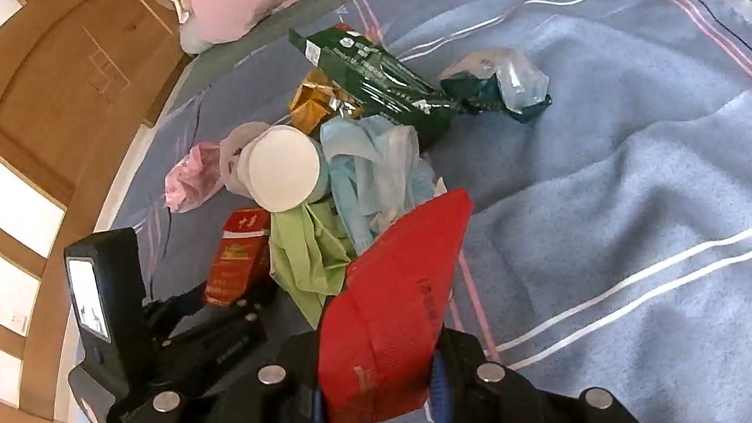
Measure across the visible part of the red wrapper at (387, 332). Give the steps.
True size ≈ 3.3 cm
Opposite edges: (321, 317), (437, 345)
Apparent size = √((437 - 321)² + (345 - 317)²) = 119 px
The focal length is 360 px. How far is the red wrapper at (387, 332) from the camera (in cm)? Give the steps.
Distance = focal length · true size / apparent size = 360 · 3.3 / 119 = 10.0 cm
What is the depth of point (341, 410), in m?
0.086
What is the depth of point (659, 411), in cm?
11.8
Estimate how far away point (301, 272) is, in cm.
21.7
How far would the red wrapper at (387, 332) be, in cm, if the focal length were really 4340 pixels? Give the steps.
Distance = focal length · true size / apparent size = 4340 · 3.3 / 119 = 120.4 cm
